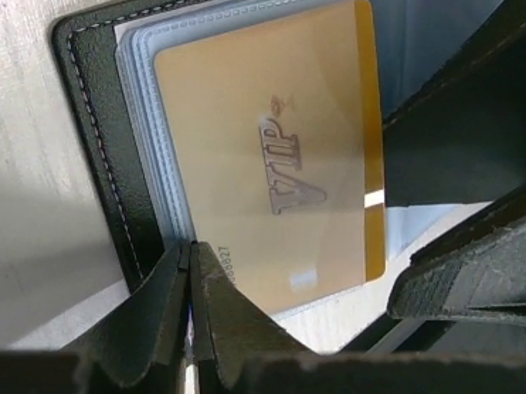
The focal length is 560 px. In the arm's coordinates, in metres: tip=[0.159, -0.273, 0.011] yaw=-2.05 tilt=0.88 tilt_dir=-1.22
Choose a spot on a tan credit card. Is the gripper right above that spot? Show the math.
Tan credit card: pixel (270, 101)
Going straight down, the gripper lands at: (181, 250)
Error right in the image ≈ 0.016 m
Error up in the image ≈ 0.041 m
Image right, in the arm's axes = (cos(yaw), sin(yaw)) = (cos(-2.05), sin(-2.05)) = (-0.461, -0.887)
Image up, in the arm's axes = (-sin(yaw), cos(yaw)) = (0.887, -0.461)
Move = error right × image right + error up × image up = 0.016 × (-0.461, -0.887) + 0.041 × (0.887, -0.461) = (0.029, -0.033) m
Target = tip + move = (0.159, -0.273) + (0.029, -0.033) = (0.188, -0.306) m
Distance to move = √(0.029² + (-0.033)²) = 0.044 m
Lined up (within 0.02 m)? 0.044 ≥ 0.02, so no
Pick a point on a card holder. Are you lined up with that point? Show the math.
Card holder: pixel (84, 38)
Going straight down, the gripper lands at: (181, 250)
Error right in the image ≈ -0.028 m
Error up in the image ≈ 0.055 m
Image right, in the arm's axes = (cos(yaw), sin(yaw)) = (cos(-2.05), sin(-2.05)) = (-0.461, -0.887)
Image up, in the arm's axes = (-sin(yaw), cos(yaw)) = (0.887, -0.461)
Move = error right × image right + error up × image up = -0.028 × (-0.461, -0.887) + 0.055 × (0.887, -0.461) = (0.062, -0.001) m
Target = tip + move = (0.159, -0.273) + (0.062, -0.001) = (0.221, -0.274) m
Distance to move = √(0.062² + (-0.001)²) = 0.062 m
Lined up (within 0.02 m)? 0.062 ≥ 0.02, so no
